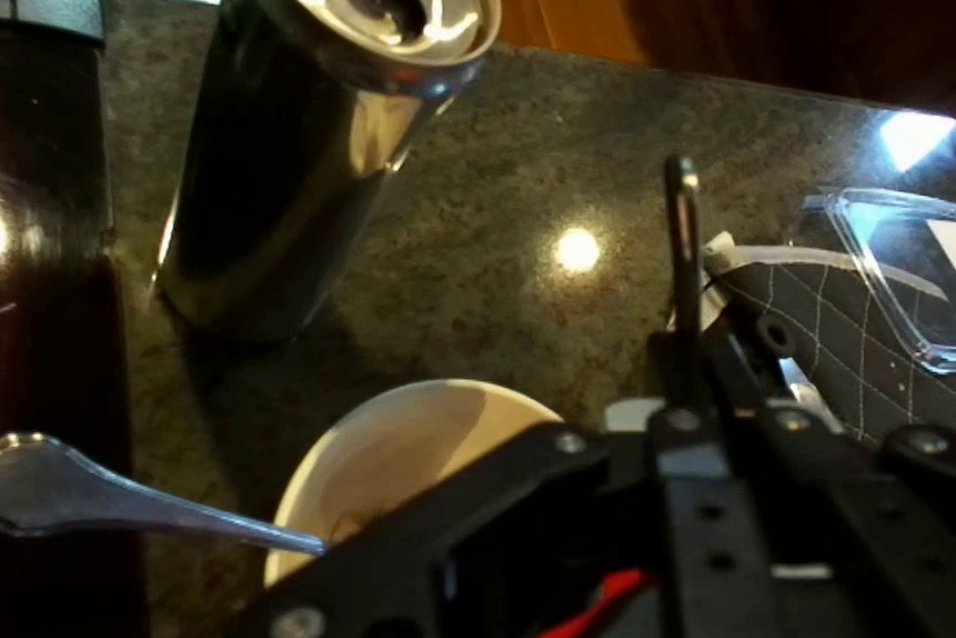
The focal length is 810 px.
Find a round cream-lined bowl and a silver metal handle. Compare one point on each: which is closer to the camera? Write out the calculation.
Round cream-lined bowl: pixel (421, 436), depth ≈ 25.2 cm
Silver metal handle: pixel (72, 496), depth ≈ 11.6 cm
Comparison: 11.6 < 25.2
Closer to the camera: silver metal handle
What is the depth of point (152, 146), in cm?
30.2
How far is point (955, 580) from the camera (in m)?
0.085
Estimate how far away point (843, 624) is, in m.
0.088
